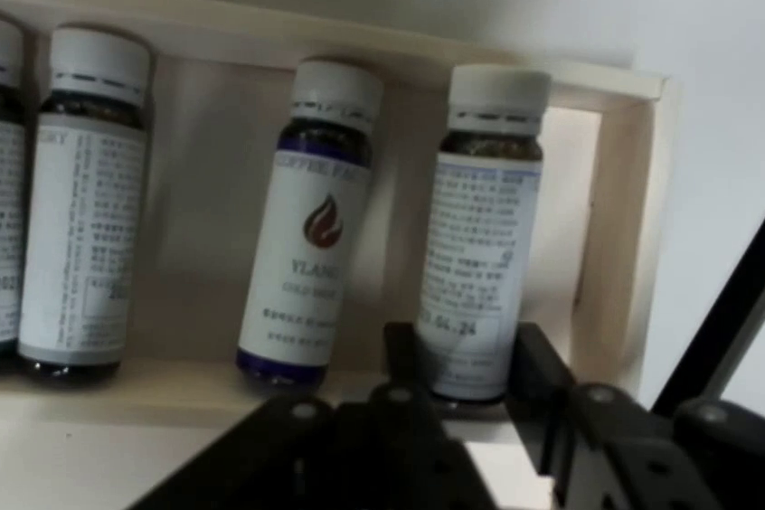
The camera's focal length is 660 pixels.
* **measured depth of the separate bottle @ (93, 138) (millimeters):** 143
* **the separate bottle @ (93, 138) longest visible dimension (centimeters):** 7.8
